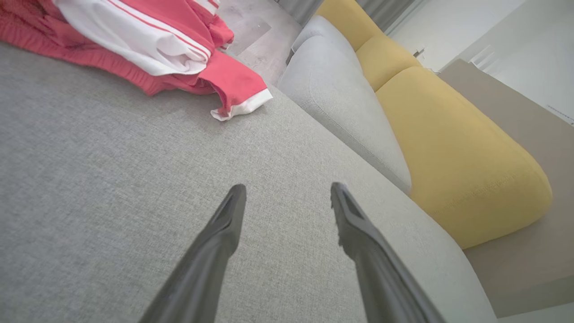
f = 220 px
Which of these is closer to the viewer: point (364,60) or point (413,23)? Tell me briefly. Going with point (364,60).
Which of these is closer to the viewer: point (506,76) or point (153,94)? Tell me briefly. Going with point (153,94).
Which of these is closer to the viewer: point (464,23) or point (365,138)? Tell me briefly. Going with point (365,138).
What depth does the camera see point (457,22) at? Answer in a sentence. Its depth is about 6.0 ft.
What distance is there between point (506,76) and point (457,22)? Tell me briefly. Approximately 2.3 ft.
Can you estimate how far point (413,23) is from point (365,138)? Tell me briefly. About 9.0 ft, straight-line.
